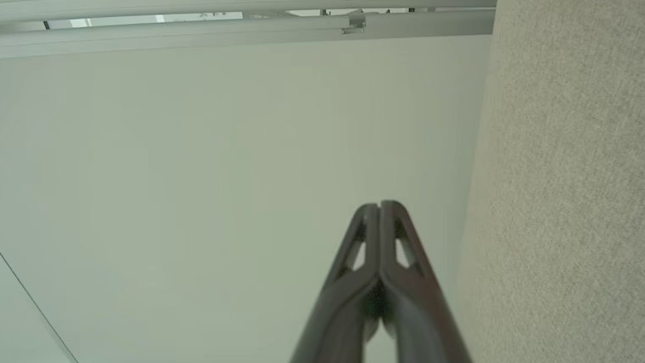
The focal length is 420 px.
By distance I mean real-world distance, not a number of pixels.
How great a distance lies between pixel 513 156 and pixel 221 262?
0.790 meters

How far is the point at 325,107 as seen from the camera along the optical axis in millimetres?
756

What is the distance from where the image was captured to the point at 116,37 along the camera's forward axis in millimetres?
697

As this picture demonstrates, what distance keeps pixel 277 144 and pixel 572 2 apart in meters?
0.623

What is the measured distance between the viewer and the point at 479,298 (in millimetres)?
420

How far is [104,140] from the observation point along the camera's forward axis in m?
0.811

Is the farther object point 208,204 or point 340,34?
point 208,204

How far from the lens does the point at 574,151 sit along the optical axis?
0.225 m

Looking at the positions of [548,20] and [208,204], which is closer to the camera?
[548,20]

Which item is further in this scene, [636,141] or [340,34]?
[340,34]

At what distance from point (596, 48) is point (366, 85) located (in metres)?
0.541

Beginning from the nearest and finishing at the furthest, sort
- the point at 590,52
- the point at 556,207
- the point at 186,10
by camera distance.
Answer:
the point at 590,52 < the point at 556,207 < the point at 186,10

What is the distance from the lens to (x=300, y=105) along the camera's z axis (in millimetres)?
756

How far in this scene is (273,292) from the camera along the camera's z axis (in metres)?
1.034

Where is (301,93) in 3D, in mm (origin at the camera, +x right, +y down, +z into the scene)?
(-34, -154, 743)

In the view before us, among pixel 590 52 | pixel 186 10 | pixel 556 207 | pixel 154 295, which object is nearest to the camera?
pixel 590 52

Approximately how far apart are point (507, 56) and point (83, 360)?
1.324m

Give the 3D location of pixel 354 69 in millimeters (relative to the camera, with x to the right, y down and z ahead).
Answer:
(57, -190, 714)

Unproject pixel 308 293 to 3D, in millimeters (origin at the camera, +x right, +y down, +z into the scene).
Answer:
(-29, 270, 1026)

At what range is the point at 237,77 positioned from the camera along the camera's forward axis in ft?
2.405

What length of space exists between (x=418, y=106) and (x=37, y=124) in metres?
0.685

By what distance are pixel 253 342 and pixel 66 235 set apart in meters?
0.518

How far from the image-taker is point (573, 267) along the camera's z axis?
23.2 cm
